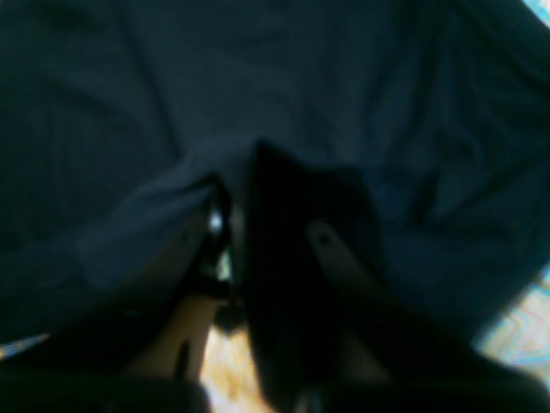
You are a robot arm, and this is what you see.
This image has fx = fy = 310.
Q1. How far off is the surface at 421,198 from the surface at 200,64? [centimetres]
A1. 15.7

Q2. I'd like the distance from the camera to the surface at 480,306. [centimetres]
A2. 14.7

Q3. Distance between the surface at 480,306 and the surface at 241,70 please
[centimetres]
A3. 17.9

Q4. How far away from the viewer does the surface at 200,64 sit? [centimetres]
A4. 20.4

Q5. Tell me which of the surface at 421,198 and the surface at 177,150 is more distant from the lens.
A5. surface at 177,150

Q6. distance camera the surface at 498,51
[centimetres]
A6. 14.2

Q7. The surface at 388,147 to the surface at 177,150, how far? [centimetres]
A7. 13.1

